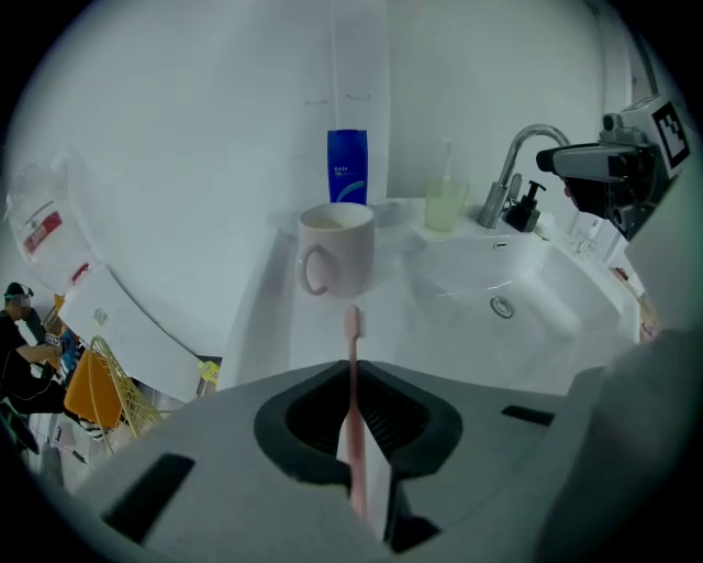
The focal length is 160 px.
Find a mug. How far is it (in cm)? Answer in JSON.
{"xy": [335, 251], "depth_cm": 15.2}
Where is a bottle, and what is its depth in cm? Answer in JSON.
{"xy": [346, 165], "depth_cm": 19.5}
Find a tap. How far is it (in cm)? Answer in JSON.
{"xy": [494, 205], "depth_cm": 29.4}
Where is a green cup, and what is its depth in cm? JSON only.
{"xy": [444, 206], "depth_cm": 25.9}
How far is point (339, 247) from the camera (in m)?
0.151
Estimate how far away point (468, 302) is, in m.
0.338
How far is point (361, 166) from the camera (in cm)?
19.9
